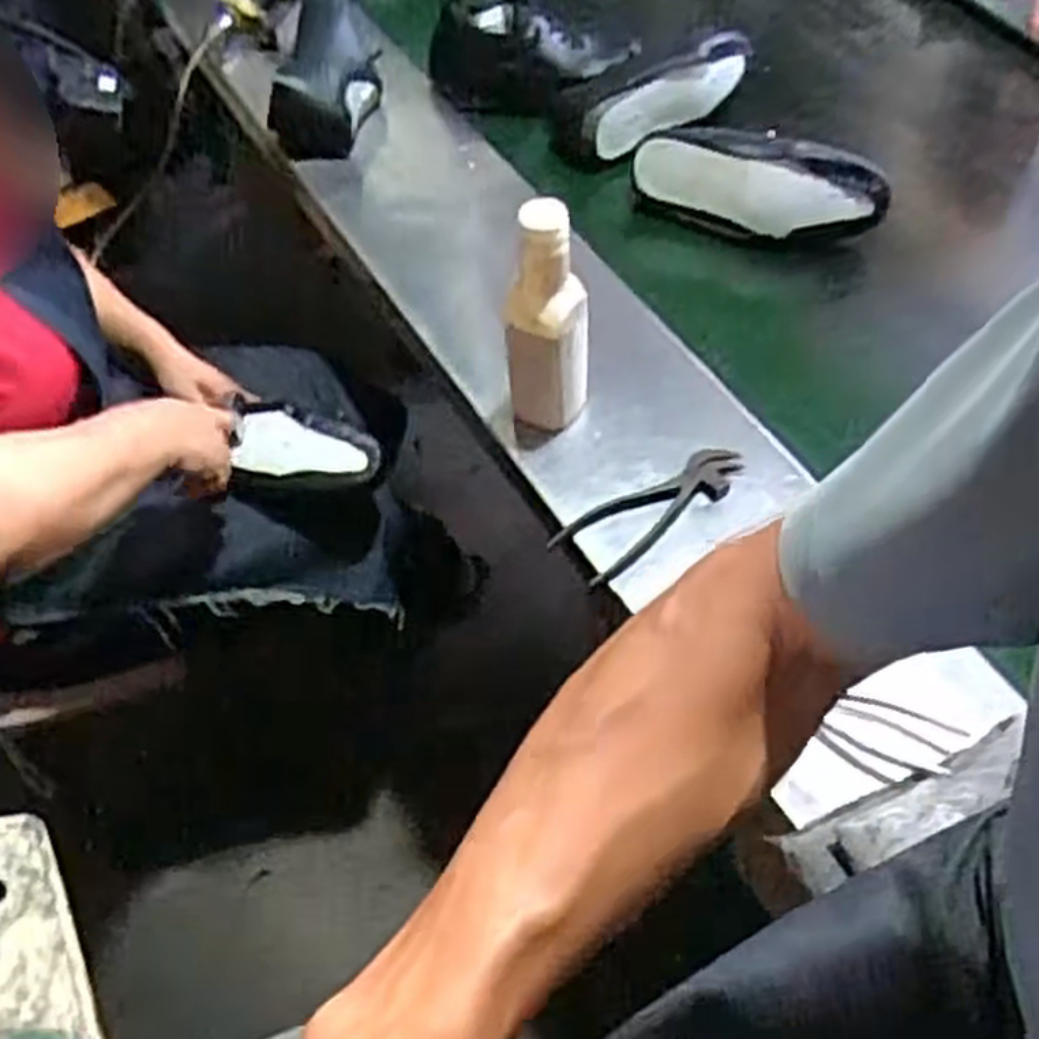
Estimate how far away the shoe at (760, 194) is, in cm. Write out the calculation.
Edge pixels: (630, 165), (887, 211)
Real size parallel to the image plane ≈ 29.7 cm
Apparent size = sqrt((887 - 630)^2 + (211 - 165)^2) = 261 px
Focal length ≈ 1050 px
Distance = focal length * real size / apparent size = 1050 * 29.7 / 261 = 119.5 cm
